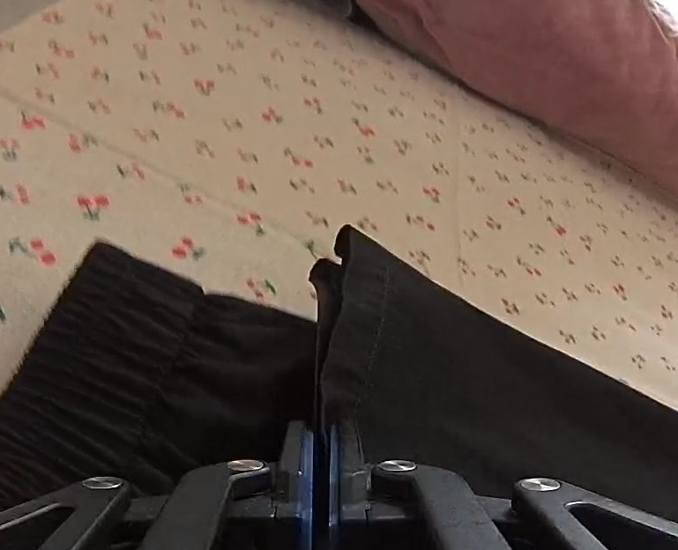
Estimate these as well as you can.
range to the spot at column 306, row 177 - 36 centimeters
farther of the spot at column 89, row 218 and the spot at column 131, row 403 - the spot at column 89, row 218
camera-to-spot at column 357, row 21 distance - 60 centimeters
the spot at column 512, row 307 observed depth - 36 centimeters
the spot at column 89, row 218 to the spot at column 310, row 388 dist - 14 centimeters
